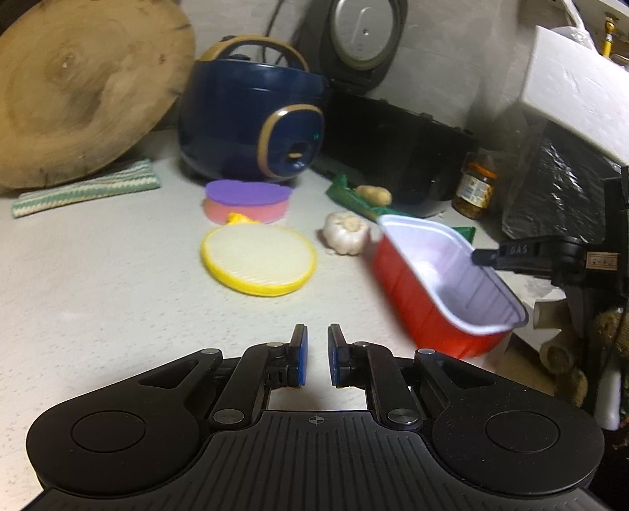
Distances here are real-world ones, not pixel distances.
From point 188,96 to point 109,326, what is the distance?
308 millimetres

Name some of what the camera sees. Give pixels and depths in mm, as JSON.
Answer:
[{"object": "small potato", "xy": [374, 193], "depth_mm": 435}, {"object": "black cooker", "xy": [393, 153], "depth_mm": 428}, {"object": "garlic bulb", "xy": [346, 237], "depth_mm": 321}, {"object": "purple-pink sponge", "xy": [247, 200], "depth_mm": 332}, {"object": "jar", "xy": [474, 189], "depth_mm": 547}, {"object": "yellow round scrubber", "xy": [259, 262], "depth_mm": 265}]

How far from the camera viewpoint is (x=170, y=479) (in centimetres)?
3.7

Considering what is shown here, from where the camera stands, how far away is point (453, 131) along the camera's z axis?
1.284ft

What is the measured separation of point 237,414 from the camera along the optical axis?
0.060 metres

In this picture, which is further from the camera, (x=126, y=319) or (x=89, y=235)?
(x=89, y=235)

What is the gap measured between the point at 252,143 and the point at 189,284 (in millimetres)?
191

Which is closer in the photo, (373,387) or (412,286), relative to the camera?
(373,387)

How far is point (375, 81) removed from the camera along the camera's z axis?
615mm

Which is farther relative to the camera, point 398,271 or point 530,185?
point 530,185

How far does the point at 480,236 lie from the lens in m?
0.508

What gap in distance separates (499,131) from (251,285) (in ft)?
2.244

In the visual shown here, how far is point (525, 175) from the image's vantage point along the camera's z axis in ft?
1.390

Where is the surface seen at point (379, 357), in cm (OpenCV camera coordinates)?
(2.2, 3.4, 9.3)

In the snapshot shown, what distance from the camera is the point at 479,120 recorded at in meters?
0.574

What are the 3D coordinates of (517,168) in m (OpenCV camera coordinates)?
(0.392, -0.170, 0.454)

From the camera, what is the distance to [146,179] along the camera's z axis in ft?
1.168

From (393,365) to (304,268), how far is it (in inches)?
7.57
